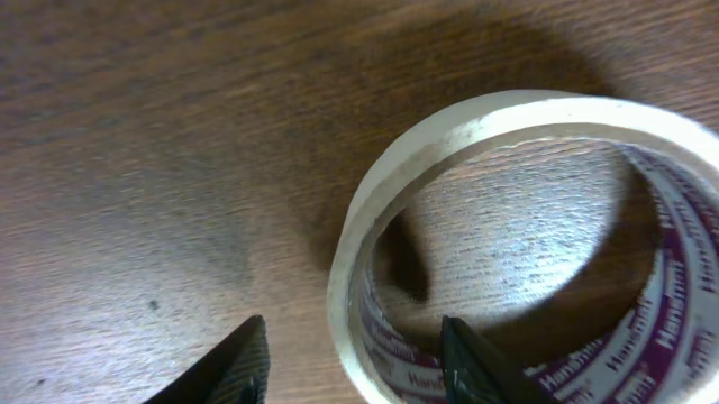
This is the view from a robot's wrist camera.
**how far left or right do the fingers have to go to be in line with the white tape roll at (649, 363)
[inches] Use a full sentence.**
The sideways correction needed to align the end effector with the white tape roll at (649, 363) is 3 inches to the right.

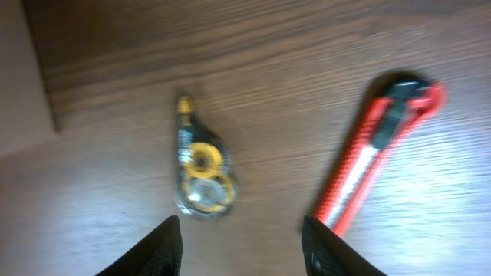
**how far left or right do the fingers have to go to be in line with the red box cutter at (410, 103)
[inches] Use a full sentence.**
The sideways correction needed to align the end effector with the red box cutter at (410, 103) is 4 inches to the right.

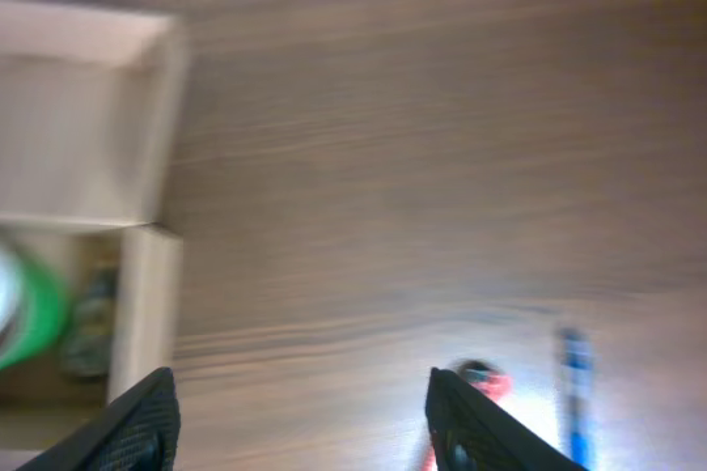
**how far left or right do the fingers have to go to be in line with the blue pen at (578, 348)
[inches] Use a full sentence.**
The sideways correction needed to align the end effector with the blue pen at (578, 348) is 9 inches to the right.

